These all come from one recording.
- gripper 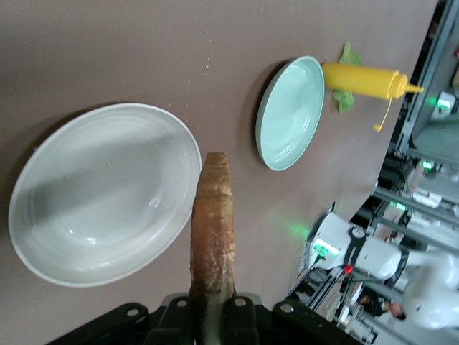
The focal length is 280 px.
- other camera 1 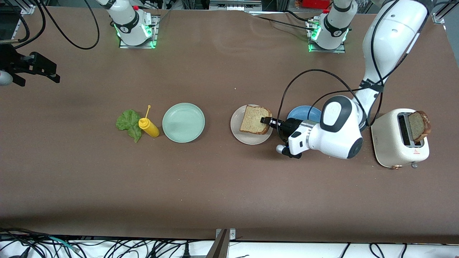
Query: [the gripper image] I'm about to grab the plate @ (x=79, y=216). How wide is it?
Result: About 20 cm.
